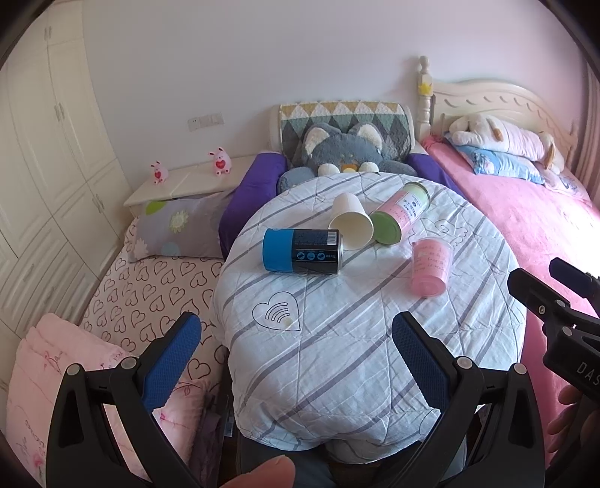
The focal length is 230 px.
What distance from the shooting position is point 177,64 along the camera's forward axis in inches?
38.10

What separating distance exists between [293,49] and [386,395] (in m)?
1.432

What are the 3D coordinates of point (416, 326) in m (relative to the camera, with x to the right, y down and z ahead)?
(0.056, 0.036, 0.091)

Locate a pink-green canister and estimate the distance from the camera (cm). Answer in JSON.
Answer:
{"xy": [401, 213], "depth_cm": 34.3}

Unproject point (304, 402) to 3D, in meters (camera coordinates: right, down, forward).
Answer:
(0.011, 0.180, 0.225)

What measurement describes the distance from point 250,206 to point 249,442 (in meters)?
0.699

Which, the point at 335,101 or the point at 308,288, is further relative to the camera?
the point at 335,101

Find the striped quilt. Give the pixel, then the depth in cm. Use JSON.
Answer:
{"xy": [338, 357], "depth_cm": 25.5}

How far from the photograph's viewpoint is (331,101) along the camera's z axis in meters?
1.067

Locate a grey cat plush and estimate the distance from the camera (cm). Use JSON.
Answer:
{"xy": [341, 150], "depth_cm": 96.2}

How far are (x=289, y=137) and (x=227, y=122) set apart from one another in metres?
0.480

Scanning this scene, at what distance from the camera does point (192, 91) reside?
3.640 ft

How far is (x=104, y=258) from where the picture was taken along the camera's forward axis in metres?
1.391

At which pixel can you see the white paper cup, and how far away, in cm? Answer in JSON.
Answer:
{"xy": [351, 222], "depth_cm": 35.4}

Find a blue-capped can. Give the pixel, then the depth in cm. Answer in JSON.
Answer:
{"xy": [302, 250], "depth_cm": 32.1}

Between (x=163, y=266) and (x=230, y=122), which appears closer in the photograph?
(x=163, y=266)

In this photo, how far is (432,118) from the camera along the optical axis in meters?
1.026

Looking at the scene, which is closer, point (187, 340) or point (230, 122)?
point (187, 340)

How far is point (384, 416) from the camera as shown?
0.194 m

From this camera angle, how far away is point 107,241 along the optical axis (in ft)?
4.646

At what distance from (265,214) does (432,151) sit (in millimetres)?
1059

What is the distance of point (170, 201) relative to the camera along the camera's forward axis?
119.7cm
